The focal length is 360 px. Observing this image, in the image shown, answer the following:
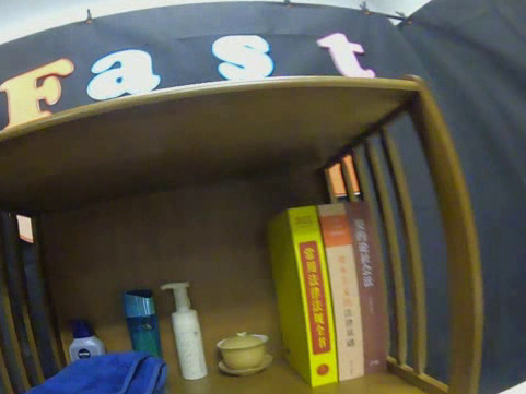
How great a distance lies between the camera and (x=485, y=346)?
973mm

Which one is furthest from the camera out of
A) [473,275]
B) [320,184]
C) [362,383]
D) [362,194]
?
[320,184]

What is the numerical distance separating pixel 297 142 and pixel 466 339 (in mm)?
347

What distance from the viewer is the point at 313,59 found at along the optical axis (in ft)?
4.007

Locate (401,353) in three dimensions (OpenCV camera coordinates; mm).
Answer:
(197, 222, 414)

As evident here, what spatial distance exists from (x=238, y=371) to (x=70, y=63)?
1.253 m

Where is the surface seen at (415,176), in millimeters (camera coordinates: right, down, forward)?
(461, -96, 1031)

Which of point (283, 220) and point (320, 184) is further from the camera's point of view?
point (320, 184)

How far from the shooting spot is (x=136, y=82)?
1.089 meters

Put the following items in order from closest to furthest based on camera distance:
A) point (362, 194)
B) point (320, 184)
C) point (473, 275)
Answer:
point (473, 275), point (362, 194), point (320, 184)

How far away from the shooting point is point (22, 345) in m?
0.390

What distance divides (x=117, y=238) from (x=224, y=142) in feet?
0.971

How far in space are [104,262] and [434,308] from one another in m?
0.882

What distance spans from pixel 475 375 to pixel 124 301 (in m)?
0.505

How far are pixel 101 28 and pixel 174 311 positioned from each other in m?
1.276

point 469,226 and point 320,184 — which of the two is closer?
point 469,226

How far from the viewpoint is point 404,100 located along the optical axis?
1.237ft

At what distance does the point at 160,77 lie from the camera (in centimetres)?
110.5

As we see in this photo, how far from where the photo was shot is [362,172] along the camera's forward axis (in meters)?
0.517

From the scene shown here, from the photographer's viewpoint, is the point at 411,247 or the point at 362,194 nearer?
the point at 411,247

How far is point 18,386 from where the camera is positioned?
337 millimetres

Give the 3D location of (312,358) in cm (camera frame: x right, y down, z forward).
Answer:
(7.4, 23.9, 42.8)

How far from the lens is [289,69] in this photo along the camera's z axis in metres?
1.186
